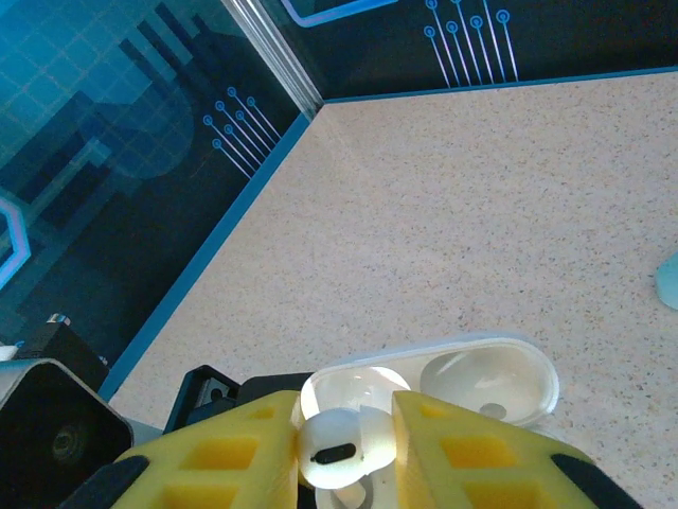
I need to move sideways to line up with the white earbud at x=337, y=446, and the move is 0.2 cm left.
